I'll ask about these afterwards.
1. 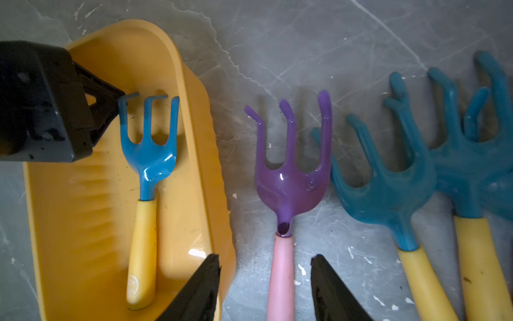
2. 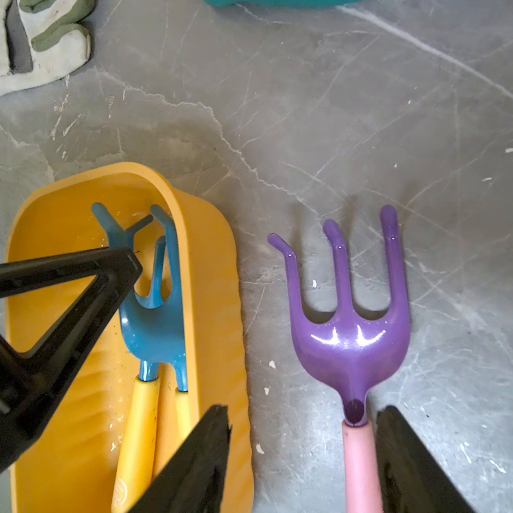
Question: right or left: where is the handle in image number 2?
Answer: Left.

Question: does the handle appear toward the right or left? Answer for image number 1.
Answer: Right.

